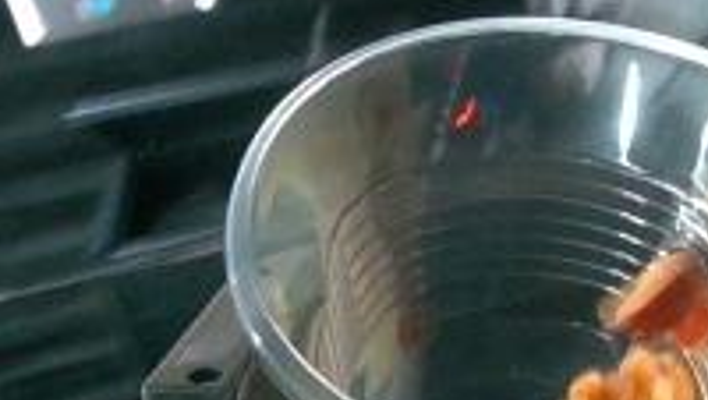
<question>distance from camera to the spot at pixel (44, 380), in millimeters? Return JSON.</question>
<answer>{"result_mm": 2154}</answer>
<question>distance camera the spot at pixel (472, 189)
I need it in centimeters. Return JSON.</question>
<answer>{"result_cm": 12.6}</answer>
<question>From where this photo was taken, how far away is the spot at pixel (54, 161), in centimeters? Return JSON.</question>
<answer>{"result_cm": 198.1}</answer>
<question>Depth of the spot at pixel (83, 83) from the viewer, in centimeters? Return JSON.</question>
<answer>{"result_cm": 193.4}</answer>
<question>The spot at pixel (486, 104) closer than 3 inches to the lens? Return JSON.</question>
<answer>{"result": false}</answer>
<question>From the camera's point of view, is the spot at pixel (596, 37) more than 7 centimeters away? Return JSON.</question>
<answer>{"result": true}</answer>
